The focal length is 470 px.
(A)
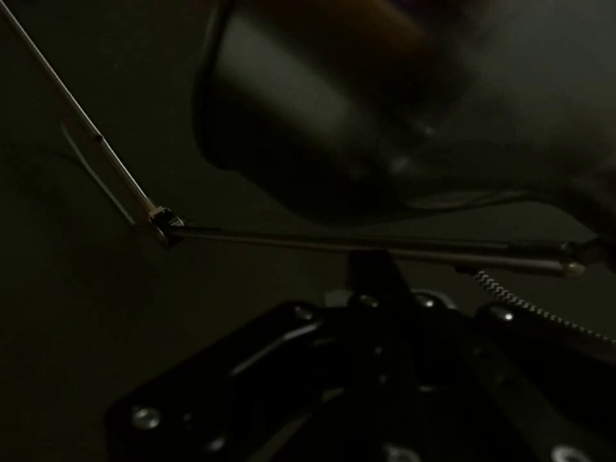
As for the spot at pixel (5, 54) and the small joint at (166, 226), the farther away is the spot at pixel (5, 54).
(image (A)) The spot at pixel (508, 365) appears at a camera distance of 10 centimetres.
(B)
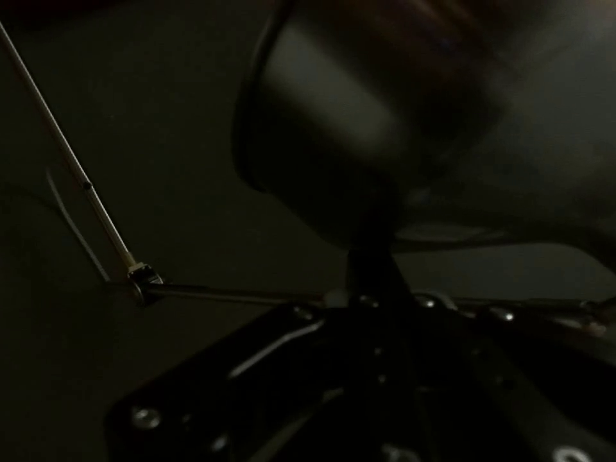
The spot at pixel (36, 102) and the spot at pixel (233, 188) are 34 centimetres apart.
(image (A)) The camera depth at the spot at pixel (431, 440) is 7 centimetres.
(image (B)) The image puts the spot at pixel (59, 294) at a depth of 75 centimetres.
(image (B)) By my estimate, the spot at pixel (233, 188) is 86 centimetres from the camera.
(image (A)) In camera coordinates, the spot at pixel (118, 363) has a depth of 78 centimetres.
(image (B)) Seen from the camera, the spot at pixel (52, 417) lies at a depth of 72 centimetres.
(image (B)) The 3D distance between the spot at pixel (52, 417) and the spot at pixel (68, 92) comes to 55 centimetres.
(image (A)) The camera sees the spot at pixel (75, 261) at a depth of 78 centimetres.
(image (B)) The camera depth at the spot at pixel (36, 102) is 68 centimetres.
